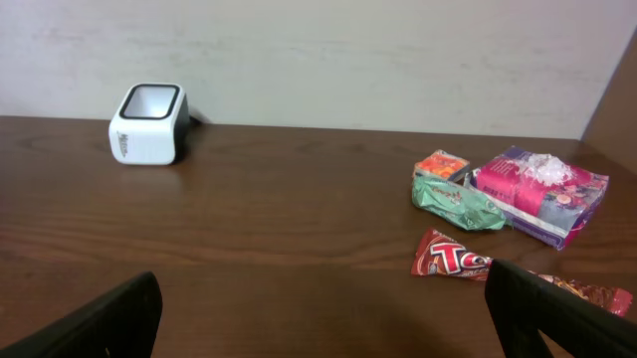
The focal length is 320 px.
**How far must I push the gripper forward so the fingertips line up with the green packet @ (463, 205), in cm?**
About 26.0 cm along the axis.

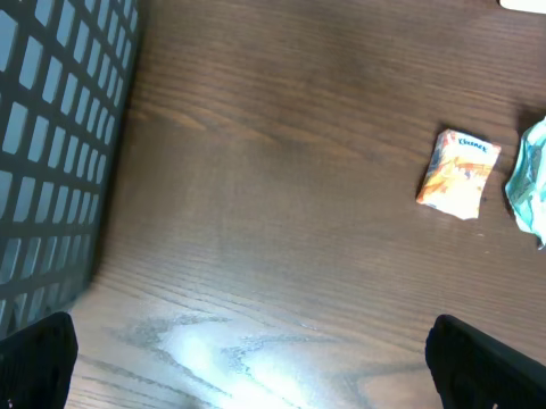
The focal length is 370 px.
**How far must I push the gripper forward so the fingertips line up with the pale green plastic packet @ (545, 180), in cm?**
About 23.6 cm along the axis.

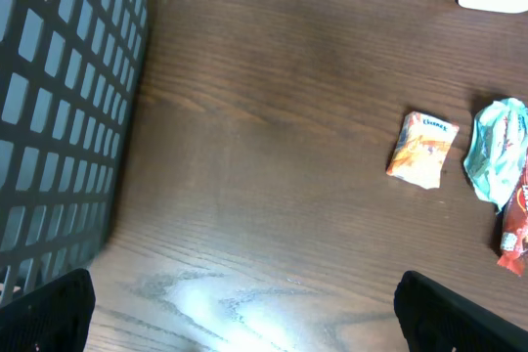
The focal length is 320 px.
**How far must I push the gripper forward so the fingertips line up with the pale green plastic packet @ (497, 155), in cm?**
About 23.3 cm along the axis.

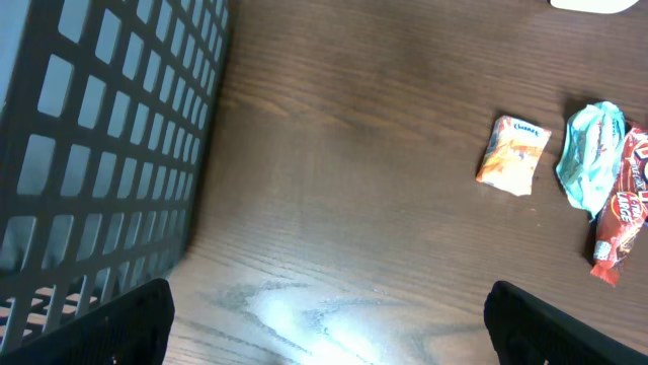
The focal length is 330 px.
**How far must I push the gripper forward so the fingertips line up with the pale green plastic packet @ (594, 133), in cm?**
About 25.4 cm along the axis.

